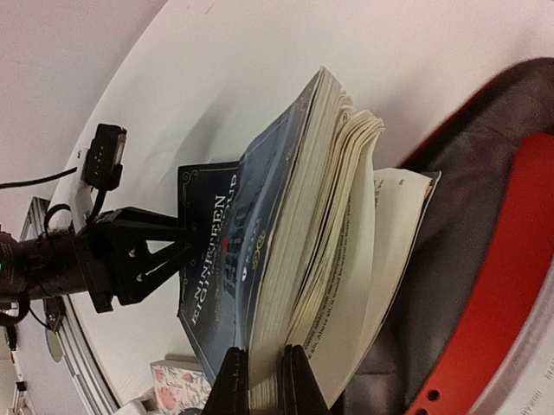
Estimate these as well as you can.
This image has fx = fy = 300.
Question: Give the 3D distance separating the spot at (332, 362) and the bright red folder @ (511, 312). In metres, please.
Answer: around 0.127 metres

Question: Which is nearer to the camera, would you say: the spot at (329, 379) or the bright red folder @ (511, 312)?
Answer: the spot at (329, 379)

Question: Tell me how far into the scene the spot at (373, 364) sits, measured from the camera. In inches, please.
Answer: around 6.9 inches

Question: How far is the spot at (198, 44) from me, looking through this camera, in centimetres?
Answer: around 35.0 centimetres

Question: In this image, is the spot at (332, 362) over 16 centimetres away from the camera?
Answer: no

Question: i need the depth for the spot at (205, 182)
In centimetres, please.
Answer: around 25.2 centimetres

